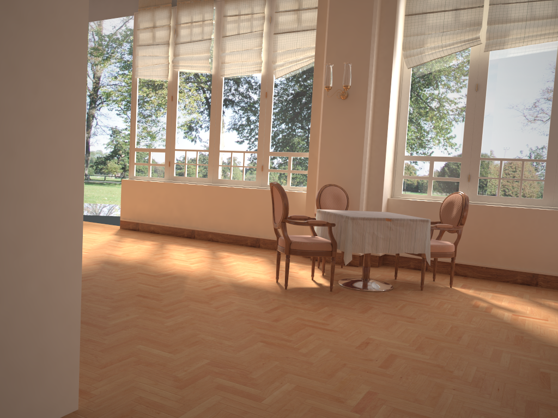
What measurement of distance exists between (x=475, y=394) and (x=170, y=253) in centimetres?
408

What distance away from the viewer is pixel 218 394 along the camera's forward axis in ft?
6.97

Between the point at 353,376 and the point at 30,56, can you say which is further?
the point at 353,376

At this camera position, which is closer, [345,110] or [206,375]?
[206,375]

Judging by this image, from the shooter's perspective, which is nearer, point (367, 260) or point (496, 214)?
point (367, 260)

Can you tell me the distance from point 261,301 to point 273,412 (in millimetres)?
1780

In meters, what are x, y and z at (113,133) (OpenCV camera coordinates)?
(-4.53, -2.22, 13.19)

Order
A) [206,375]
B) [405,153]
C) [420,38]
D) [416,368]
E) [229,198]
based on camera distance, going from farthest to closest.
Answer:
[229,198] > [405,153] > [420,38] > [416,368] > [206,375]

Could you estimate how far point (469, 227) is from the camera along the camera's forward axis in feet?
17.2

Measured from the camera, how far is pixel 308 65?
6278 millimetres

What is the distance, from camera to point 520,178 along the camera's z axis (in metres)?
5.15

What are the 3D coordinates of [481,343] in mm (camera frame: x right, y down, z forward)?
(1280, 810, 3048)

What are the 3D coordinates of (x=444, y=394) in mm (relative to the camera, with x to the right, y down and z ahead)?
(777, 842, 2264)

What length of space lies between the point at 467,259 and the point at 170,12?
549cm

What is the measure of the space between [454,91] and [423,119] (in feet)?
1.45

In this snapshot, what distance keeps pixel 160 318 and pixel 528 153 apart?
413 centimetres

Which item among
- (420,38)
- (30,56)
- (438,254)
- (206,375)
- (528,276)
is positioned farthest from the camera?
(420,38)

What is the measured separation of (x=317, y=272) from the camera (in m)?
5.07

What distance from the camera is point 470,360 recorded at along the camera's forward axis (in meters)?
2.74

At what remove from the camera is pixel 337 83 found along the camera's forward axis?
555 centimetres

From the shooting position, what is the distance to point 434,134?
5.55 meters

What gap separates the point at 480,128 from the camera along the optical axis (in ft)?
17.4

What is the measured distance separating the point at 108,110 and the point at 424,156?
10043 millimetres
